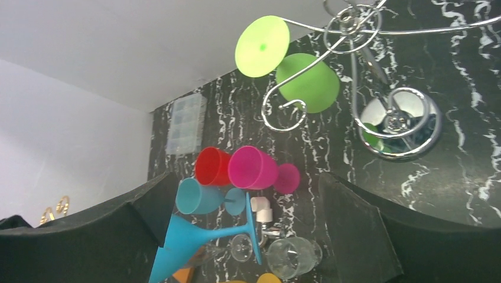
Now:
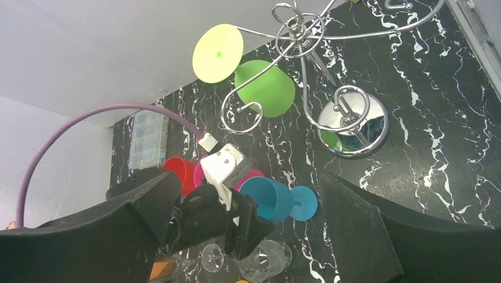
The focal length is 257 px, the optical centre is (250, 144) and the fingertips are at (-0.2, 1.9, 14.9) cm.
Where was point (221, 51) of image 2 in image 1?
[265, 44]
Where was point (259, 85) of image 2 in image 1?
[302, 80]
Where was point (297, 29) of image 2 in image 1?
[349, 22]
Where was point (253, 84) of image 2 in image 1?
[297, 79]
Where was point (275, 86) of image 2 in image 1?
[319, 82]
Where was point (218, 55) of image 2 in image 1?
[262, 48]
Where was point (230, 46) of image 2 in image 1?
[275, 40]
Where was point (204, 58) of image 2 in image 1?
[247, 51]
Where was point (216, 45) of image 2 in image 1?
[261, 37]
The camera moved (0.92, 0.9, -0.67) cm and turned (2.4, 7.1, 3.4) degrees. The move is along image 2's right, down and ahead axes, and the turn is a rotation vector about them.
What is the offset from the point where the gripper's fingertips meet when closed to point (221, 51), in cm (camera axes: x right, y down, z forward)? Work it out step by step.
Match in image 1: (265, 44)
Lens distortion: small
With the camera's turn undone = (265, 44) rotated by (-2.4, -7.1, -3.4) degrees = (228, 56)
Disparity in x = 228 − 221 = 7 px, too small to triangulate
Depth ≈ 31.3 cm
Right of the camera = (x − centre x) × depth ÷ focal length = (221 − 250) × 31.3 ÷ 257 = -3.5 cm
Down from the camera = (y − centre y) × depth ÷ focal length = (51 − 144) × 31.3 ÷ 257 = -11.3 cm
From the fingertips = (right, down, depth) − fingertips = (-3.5, -11.3, 31.3) − (-0.2, 1.9, 14.9) = (-3.3, -13.2, 16.4) cm
Between the fingers? no
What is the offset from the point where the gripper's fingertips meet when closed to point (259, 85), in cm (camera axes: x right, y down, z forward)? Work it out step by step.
Match in image 1: (302, 80)
Lens distortion: small
With the camera's turn undone = (302, 80) rotated by (-2.4, -7.1, -3.4) degrees = (266, 90)
Disparity in x = 266 − 259 = 7 px, too small to triangulate
Depth ≈ 37.7 cm
Right of the camera = (x − centre x) × depth ÷ focal length = (259 − 250) × 37.7 ÷ 257 = 1.3 cm
Down from the camera = (y − centre y) × depth ÷ focal length = (85 − 144) × 37.7 ÷ 257 = -8.7 cm
From the fingertips = (right, down, depth) − fingertips = (1.3, -8.7, 37.7) − (-0.2, 1.9, 14.9) = (1.5, -10.6, 22.8) cm
Between the fingers? no
